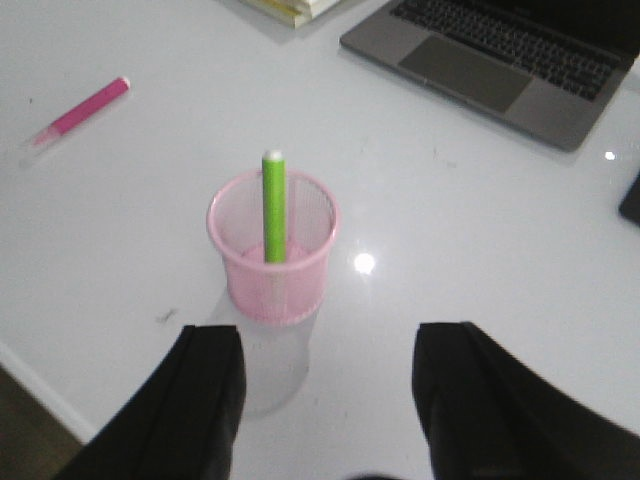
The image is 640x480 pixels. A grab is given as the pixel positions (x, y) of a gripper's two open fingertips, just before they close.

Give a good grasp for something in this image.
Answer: [[82, 98], [103, 122]]

